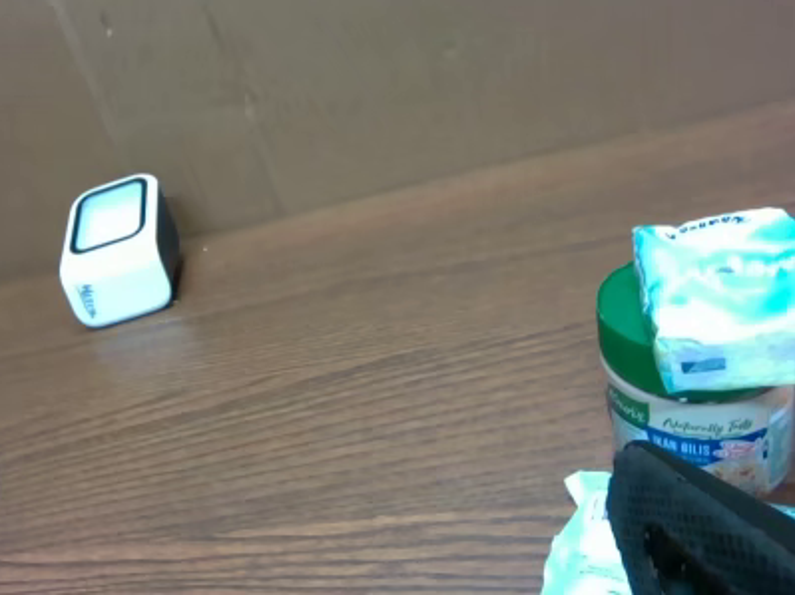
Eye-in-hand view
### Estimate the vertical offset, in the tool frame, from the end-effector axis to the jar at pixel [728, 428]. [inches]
3.1 down

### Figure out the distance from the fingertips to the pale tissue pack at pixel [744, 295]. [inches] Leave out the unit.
6.8

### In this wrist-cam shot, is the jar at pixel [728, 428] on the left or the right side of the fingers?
right

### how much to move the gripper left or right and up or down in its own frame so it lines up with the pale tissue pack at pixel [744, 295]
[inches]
5.4 right, 1.1 down

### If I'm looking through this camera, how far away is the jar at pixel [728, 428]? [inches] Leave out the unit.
8.5

